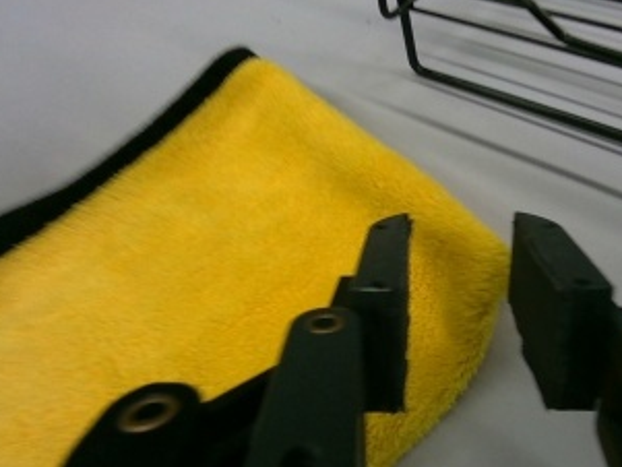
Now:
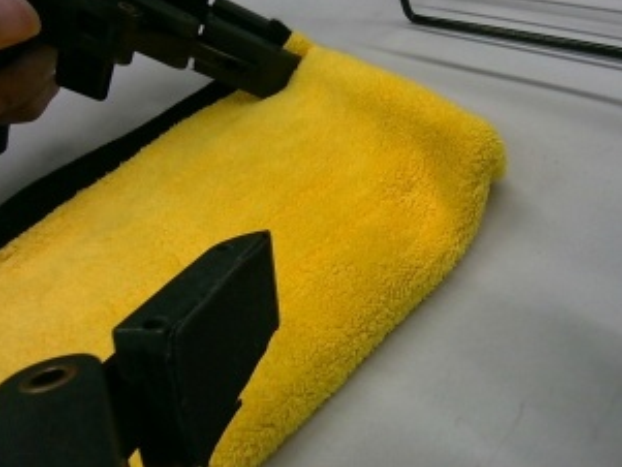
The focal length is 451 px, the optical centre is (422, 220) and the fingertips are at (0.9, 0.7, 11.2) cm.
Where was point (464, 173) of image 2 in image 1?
[470, 302]
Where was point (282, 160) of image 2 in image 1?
[254, 243]
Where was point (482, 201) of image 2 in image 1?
[489, 333]
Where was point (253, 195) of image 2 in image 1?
[216, 287]
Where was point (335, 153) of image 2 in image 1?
[318, 242]
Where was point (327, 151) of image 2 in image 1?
[308, 238]
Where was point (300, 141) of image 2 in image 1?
[277, 220]
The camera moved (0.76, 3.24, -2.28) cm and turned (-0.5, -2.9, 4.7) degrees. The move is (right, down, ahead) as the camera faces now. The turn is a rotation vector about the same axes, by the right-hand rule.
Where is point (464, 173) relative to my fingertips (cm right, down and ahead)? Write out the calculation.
Match in image 1: (470, 302)
Lens distortion: small
Corrected for the turn = (470, 302) rotated by (0.5, 2.9, -4.7) degrees = (500, 293)
Disparity in y = 293 - 173 = 120 px
Pixels from centre = 293 - 220 = 73 px
Depth = (focal length * move down - pixels from centre * move ahead) / disparity = (451 * 3.24 - 73 * (-2.28)) / 120 = (1461.24 - (-166.44)) / 120 = 1627.68 / 120 = 13.6 cm
Right of the camera = (x - centre x) * depth / focal length = (464 - 422) * 13.6 / 451 = 1.3 cm
Down from the camera = (y - centre y) * depth / focal length = (173 - 220) * 13.6 / 451 = -1.4 cm
From the fingertips = (right, down, depth) - fingertips = (1.3, -1.4, 13.6) - (0.9, 0.7, 11.2) = (0.4, -2.1, 2.4) cm
Between the fingers? no
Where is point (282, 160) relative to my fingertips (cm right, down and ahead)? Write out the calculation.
Match in image 1: (254, 243)
Lens distortion: small
Corrected for the turn = (254, 243) rotated by (0.5, 2.9, -4.7) degrees = (282, 251)
Disparity in y = 251 - 160 = 91 px
Pixels from centre = 251 - 220 = 31 px
Depth = (focal length * move down - pixels from centre * move ahead) / disparity = (451 * 3.24 - 31 * (-2.28)) / 91 = (1461.24 - (-70.68)) / 91 = 1531.92 / 91 = 16.8 cm
Right of the camera = (x - centre x) * depth / focal length = (282 - 422) * 16.8 / 451 = -5.2 cm
Down from the camera = (y - centre y) * depth / focal length = (160 - 220) * 16.8 / 451 = -2.2 cm
From the fingertips = (right, down, depth) - fingertips = (-5.2, -2.2, 16.8) - (0.9, 0.7, 11.2) = (-6.1, -2.9, 5.6) cm
Between the fingers? no
